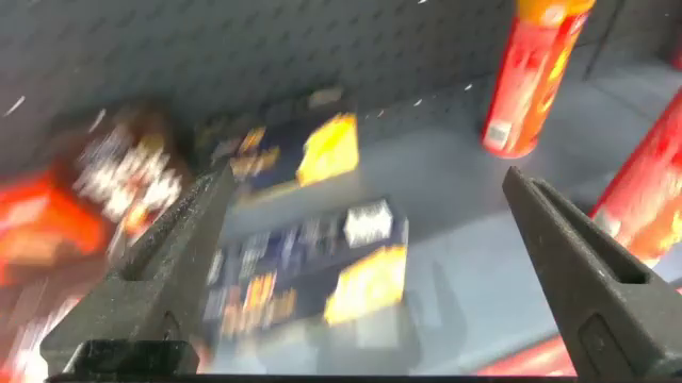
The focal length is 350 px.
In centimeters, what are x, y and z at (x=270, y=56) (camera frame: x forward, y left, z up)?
(35.3, 7.2, 13.9)

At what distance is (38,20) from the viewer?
26.9 centimetres

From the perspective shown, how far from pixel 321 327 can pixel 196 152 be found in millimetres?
227

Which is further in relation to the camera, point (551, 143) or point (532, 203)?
point (551, 143)

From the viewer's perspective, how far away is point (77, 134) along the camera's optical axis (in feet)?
0.955

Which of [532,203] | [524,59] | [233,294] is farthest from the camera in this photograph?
[524,59]

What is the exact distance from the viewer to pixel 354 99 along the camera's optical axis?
1.379 ft

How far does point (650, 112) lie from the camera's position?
0.480m

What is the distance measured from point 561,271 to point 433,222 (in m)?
0.295

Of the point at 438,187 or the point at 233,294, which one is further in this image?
the point at 438,187

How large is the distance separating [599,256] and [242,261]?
0.680ft

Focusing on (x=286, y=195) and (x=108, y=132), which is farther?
(x=286, y=195)

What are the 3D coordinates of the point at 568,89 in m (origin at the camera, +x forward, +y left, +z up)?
(0.526, -0.343, 0.158)

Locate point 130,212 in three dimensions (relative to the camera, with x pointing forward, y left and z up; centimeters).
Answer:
(35.9, 21.8, -1.9)

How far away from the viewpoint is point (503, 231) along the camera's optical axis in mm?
367

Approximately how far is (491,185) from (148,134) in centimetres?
36.5

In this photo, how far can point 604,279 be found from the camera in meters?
0.075

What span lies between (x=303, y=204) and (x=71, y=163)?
0.223m

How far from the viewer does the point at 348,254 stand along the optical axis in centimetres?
25.2

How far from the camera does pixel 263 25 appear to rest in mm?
330

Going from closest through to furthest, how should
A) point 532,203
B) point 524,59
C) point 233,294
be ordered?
point 532,203, point 233,294, point 524,59

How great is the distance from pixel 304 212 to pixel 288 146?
3.04 inches

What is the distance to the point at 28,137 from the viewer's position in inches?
12.74
